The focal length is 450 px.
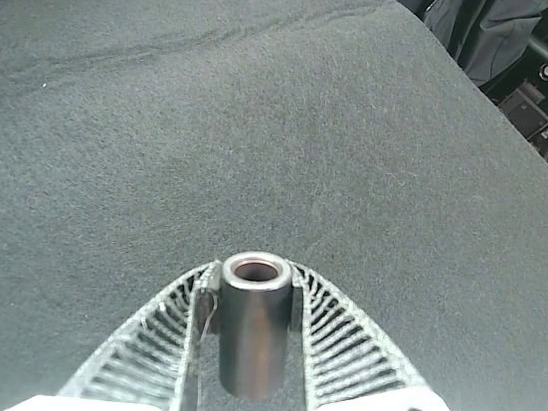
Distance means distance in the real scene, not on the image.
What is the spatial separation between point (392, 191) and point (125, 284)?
17.1 cm

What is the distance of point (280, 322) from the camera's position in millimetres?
123

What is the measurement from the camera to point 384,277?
0.25 metres

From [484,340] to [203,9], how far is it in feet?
0.86

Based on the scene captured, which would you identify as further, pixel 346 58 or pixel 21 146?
pixel 346 58

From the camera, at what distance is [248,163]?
0.25 metres

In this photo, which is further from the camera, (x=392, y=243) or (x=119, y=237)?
(x=392, y=243)

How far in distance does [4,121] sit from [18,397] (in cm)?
11.7

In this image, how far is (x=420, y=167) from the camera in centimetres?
30.6

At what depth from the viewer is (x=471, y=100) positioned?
0.38 meters

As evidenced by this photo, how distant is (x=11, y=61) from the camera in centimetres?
21.6

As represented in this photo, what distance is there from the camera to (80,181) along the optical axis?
0.657ft

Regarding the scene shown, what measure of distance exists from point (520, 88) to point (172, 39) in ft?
3.57

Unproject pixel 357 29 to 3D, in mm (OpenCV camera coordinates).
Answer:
(67, -141, 361)

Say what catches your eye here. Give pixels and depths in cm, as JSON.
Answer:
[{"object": "dark sleeve", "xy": [255, 325], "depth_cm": 12.1}]

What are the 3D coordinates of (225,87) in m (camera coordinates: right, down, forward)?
(-0.029, -0.071, 0.268)

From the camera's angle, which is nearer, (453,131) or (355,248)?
(355,248)

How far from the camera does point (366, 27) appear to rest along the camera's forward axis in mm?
369
